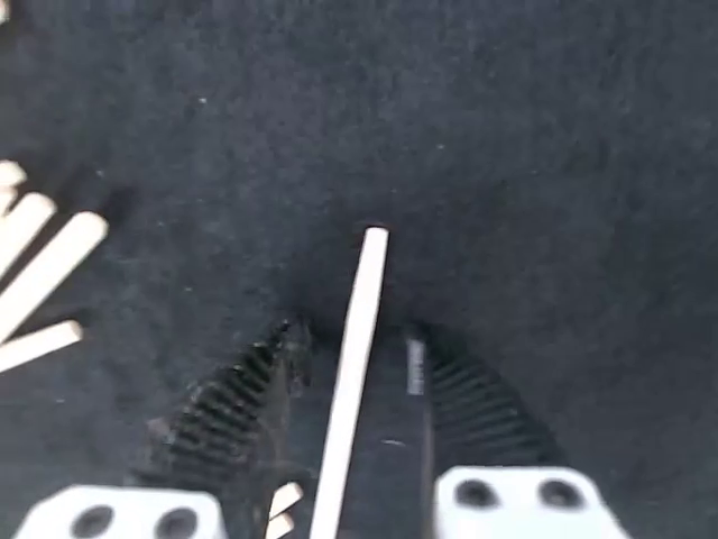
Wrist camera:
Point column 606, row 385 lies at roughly 13.5 centimetres from the camera.
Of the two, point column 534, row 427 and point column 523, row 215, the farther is point column 523, row 215.
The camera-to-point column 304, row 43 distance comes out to 10.2 centimetres.
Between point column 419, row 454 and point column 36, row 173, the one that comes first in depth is point column 36, row 173.
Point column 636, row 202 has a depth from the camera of 11.8 centimetres.
